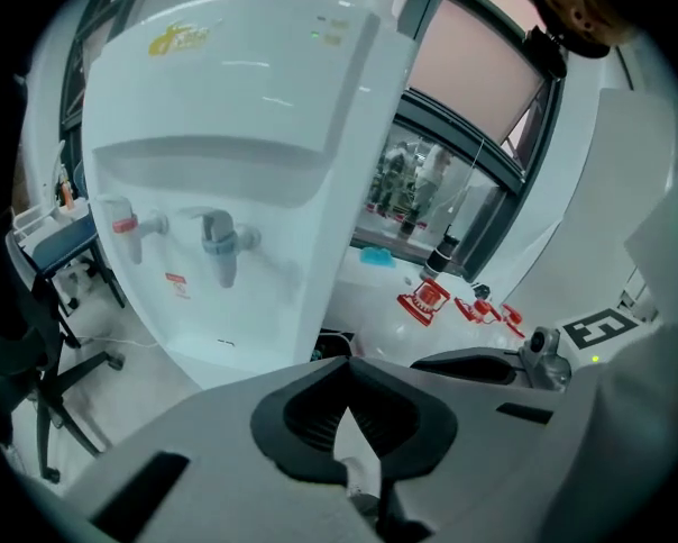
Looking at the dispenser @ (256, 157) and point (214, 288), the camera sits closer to the dispenser @ (256, 157).
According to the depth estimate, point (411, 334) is 444 mm from the camera.
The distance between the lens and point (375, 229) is 941 mm.
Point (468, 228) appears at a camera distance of 948 mm.
